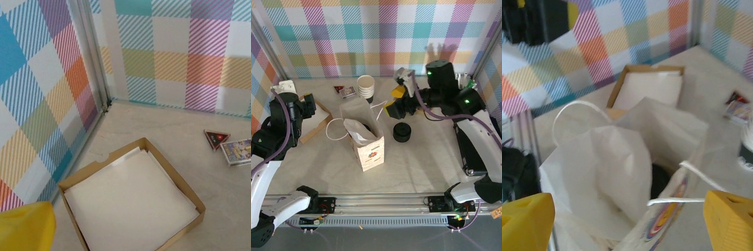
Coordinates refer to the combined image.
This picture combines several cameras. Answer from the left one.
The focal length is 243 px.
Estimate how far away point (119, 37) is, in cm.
61.3
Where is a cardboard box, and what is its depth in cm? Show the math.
Location: (132, 205)
Endpoints: (79, 238), (178, 173)
Size in pixels = sqrt((178 - 79)^2 + (238 - 173)^2) = 118 px
True size ≈ 22.2 cm
Depth = focal length * true size / size in pixels = 243 * 22.2 / 118 = 45.7 cm
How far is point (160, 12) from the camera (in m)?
0.54
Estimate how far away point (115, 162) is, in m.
0.54
